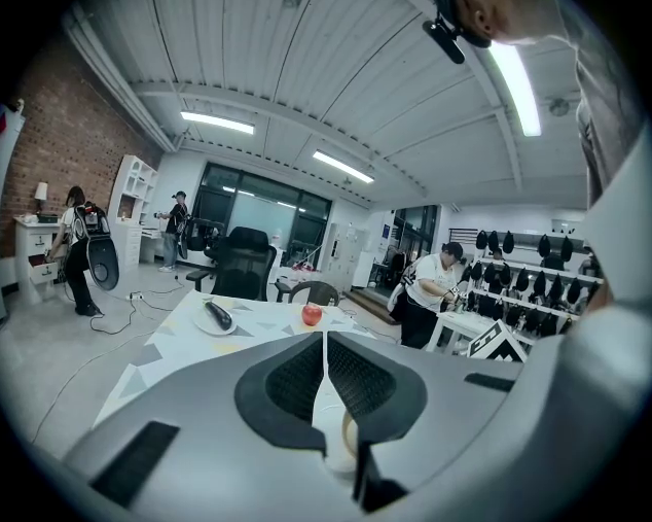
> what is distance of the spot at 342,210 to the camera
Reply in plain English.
The camera sees the spot at 342,210 at a depth of 433 cm.
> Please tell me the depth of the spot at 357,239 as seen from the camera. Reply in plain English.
From the lens, the spot at 357,239 is about 418 cm away.
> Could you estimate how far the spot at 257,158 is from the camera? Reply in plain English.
From the viewpoint of this photo, the spot at 257,158 is 314 cm away.
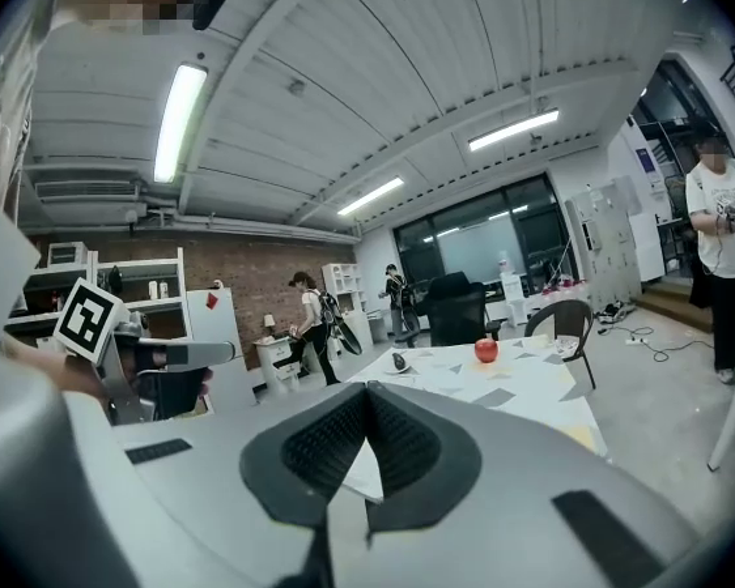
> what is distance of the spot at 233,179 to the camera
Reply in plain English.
The camera sees the spot at 233,179 at a depth of 203 cm.
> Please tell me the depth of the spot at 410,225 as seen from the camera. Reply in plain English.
From the lens, the spot at 410,225 is about 457 cm away.
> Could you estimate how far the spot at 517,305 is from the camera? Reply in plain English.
From the viewpoint of this photo, the spot at 517,305 is 286 cm away.
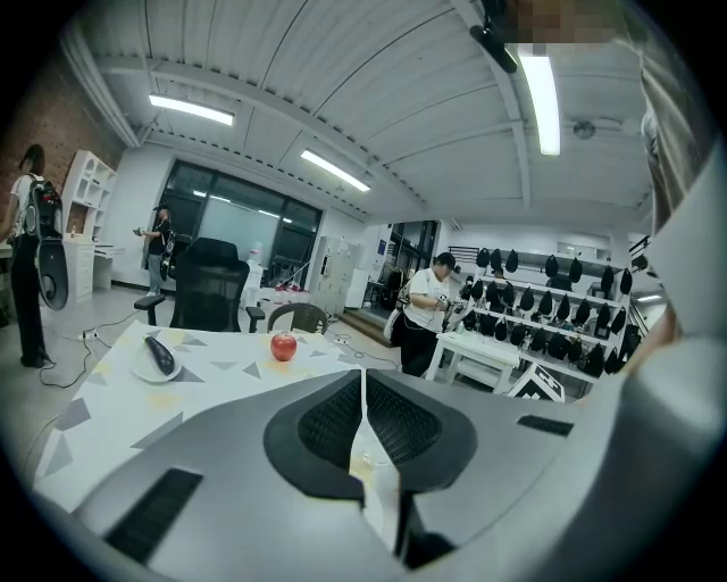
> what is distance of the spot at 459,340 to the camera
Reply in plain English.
The camera sees the spot at 459,340 at a depth of 116 cm.
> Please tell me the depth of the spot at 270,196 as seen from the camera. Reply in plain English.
From the lens, the spot at 270,196 is about 340 cm away.
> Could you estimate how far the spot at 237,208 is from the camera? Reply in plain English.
From the viewpoint of this photo, the spot at 237,208 is 300 cm away.
